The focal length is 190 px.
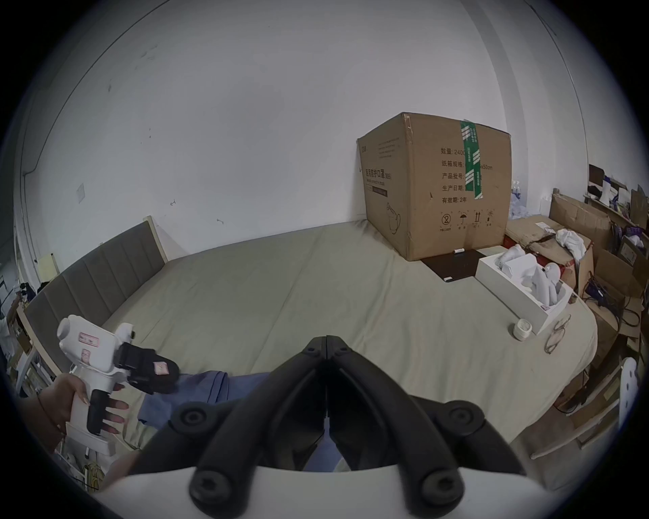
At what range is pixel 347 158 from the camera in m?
1.02

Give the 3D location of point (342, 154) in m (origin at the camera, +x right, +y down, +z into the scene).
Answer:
(0.104, -0.610, 1.004)

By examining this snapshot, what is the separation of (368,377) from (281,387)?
35mm

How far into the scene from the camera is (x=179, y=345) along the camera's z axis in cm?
39.9

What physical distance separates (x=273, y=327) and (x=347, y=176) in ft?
3.08

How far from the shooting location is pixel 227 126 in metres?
0.86

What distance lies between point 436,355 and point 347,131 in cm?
112.8

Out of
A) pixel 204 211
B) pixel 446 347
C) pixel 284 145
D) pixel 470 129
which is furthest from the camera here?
pixel 204 211

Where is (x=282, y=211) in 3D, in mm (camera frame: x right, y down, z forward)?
(-257, -291, 1124)

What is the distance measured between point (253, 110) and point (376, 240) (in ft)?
3.30

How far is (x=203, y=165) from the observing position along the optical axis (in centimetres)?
94.2

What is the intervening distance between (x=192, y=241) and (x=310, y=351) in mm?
1409

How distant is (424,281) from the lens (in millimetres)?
513

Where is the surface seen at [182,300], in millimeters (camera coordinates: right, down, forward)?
(-566, 163, 616)

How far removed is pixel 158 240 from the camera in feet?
3.58

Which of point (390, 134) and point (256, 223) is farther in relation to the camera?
point (256, 223)

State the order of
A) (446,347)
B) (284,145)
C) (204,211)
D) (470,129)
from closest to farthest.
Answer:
(446,347)
(470,129)
(284,145)
(204,211)

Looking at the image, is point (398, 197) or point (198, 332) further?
point (398, 197)

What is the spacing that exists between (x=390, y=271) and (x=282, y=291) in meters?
0.35

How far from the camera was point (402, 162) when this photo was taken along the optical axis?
0.53 meters

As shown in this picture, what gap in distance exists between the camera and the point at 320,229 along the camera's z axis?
1107 mm

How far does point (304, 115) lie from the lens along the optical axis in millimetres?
887
